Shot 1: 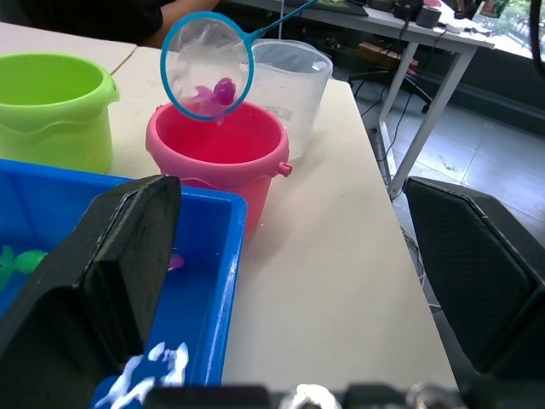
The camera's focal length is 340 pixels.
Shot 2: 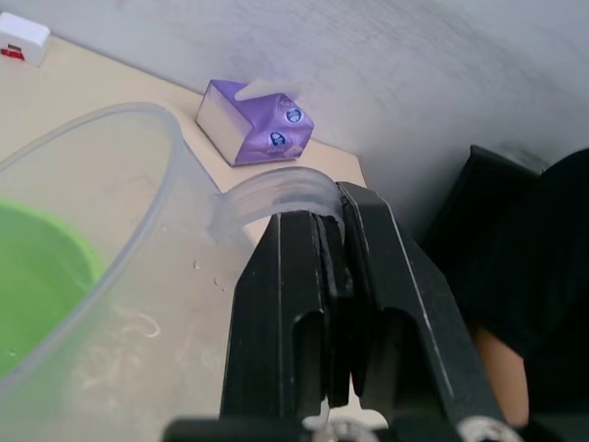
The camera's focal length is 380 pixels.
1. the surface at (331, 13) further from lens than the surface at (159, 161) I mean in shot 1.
yes
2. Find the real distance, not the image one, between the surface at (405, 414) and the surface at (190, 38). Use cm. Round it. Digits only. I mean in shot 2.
60
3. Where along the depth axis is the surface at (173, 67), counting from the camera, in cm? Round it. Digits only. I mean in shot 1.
23
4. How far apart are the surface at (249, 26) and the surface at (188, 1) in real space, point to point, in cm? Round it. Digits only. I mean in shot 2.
9
